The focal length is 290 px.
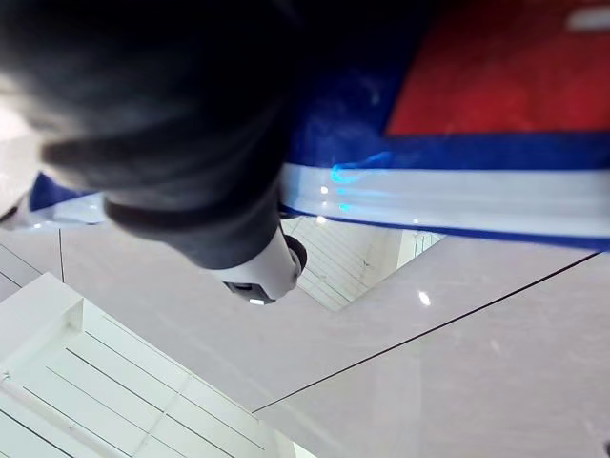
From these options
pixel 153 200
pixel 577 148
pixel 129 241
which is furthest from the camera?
pixel 129 241

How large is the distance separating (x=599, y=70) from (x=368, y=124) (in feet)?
0.14

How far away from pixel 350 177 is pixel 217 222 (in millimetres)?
35

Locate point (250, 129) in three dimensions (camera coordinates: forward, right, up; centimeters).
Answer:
(6.3, -1.0, 2.4)

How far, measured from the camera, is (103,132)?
5.8 centimetres

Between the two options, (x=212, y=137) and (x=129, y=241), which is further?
(x=129, y=241)

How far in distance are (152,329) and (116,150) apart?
53.20 inches

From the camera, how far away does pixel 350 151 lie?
0.07 m

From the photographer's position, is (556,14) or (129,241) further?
(129,241)

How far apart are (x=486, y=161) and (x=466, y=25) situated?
0.03 meters

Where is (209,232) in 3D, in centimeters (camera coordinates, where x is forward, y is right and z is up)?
(7.8, -2.4, 0.2)

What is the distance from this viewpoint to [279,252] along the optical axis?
0.10 metres

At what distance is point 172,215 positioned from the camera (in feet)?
0.24

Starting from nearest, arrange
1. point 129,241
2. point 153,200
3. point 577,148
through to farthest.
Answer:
point 577,148
point 153,200
point 129,241

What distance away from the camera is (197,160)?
0.203 feet

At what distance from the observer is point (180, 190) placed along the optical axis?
67 millimetres

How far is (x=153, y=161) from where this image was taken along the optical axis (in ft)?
0.20

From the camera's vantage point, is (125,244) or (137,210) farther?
(125,244)

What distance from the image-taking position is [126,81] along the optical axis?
50 millimetres

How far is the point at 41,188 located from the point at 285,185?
0.17 metres

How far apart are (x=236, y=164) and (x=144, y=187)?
2.2cm

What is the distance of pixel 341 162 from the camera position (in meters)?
0.07

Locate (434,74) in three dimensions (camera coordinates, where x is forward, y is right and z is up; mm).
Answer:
(64, 30, 36)
